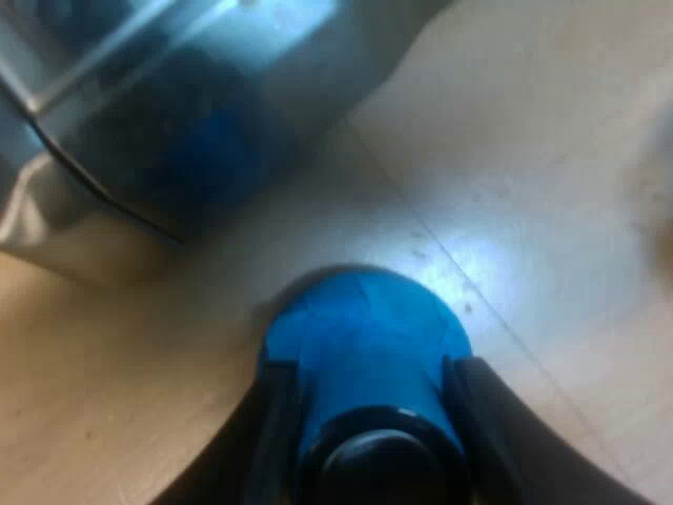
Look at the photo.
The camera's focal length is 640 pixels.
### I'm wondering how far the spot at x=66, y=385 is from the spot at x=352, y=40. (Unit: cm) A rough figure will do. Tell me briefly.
About 10 centimeters apart.

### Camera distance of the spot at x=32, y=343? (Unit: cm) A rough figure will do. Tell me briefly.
15 centimeters or so.

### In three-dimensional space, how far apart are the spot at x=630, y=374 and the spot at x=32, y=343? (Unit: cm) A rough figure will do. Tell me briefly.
Approximately 14 centimeters.

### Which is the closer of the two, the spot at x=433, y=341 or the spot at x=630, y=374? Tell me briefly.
The spot at x=433, y=341 is in front.

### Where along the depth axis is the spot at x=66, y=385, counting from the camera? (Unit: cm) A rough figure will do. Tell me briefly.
15 centimeters from the camera.

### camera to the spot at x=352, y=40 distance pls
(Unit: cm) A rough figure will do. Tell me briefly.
Looks like 11 centimeters.

